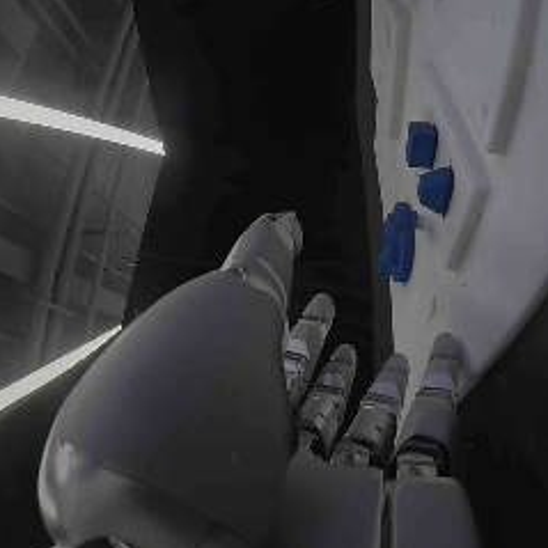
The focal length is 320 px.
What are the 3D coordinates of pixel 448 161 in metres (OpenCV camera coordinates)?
(0.088, -0.042, 0.140)

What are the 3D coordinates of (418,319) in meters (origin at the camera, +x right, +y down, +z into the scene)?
(0.101, 0.026, 0.207)

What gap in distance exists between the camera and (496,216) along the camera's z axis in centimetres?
10.8

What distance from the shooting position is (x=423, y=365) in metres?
0.190

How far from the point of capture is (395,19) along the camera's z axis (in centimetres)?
20.7

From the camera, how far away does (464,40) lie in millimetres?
111

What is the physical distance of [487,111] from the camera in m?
0.098

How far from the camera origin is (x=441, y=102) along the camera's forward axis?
0.477ft

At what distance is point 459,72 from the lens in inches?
4.79

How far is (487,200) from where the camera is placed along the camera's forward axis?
115 mm

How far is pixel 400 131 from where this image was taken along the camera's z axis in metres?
0.262
